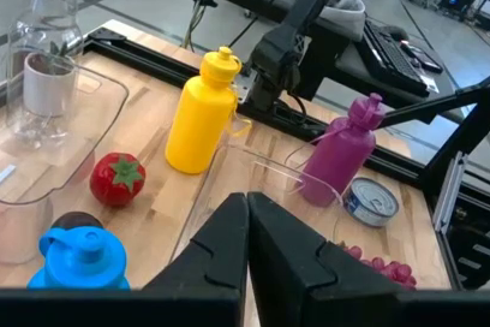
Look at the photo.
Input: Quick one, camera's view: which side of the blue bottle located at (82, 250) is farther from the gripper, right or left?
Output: Left
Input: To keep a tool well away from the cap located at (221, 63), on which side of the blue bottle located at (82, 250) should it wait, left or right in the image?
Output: Left
